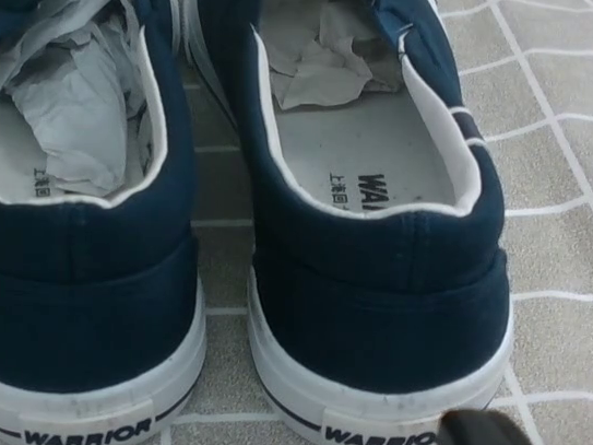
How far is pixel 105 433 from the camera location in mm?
249

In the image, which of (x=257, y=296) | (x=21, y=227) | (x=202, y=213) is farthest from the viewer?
(x=202, y=213)

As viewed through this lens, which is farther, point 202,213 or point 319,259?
point 202,213

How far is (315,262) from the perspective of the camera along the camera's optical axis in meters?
0.239

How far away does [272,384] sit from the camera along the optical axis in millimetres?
266

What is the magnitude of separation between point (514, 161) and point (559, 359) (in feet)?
0.300

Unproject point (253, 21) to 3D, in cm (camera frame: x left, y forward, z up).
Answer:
(1.2, 28.1, 5.7)

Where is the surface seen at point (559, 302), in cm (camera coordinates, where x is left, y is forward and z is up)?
(-8.0, 31.4, -2.5)

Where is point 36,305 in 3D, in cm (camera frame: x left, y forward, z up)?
(6.2, 23.1, -2.0)

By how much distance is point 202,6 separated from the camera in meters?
0.337

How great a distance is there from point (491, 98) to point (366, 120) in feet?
0.335

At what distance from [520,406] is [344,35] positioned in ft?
0.408

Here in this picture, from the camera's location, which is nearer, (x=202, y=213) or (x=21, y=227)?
(x=21, y=227)

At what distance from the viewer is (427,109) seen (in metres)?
0.260

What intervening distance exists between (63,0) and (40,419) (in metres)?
0.134

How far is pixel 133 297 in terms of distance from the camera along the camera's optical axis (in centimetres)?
23.8

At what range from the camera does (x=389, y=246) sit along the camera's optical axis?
230 millimetres

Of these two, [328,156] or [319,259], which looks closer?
[319,259]

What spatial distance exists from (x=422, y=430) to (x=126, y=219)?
0.092 metres

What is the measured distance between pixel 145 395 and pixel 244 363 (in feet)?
0.147

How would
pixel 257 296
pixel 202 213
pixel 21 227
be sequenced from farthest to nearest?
1. pixel 202 213
2. pixel 257 296
3. pixel 21 227

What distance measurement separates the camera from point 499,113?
385 mm

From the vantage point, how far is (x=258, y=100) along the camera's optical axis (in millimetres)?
260
